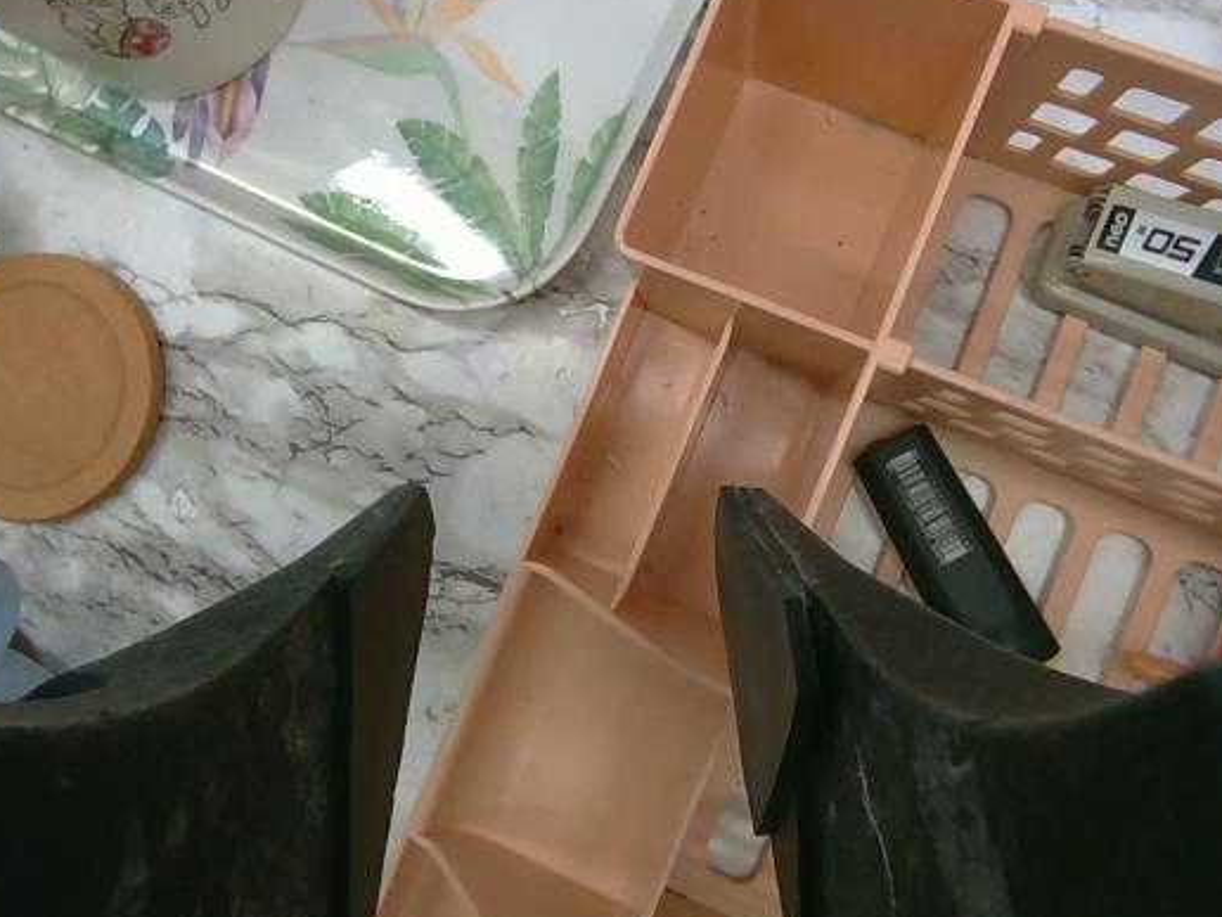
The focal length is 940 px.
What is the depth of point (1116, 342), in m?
0.277
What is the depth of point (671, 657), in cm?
20.6
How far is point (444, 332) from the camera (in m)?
0.301
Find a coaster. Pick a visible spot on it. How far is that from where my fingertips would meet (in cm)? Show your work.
Where the fingertips would meet: pixel (572, 503), depth ≈ 14.9 cm
Coaster: pixel (39, 361), depth ≈ 30.9 cm
Ahead = object depth - fingertip depth = 30.9 - 14.9 = 16.0 cm
Right of the fingertips ≈ -18.6 cm
Down from the fingertips ≈ -2.7 cm
Straight-line distance = sqrt(ahead^2 + right^2 + down^2) = sqrt(16.0^2 + (-18.6)^2 + (-2.7)^2) = 24.7 cm
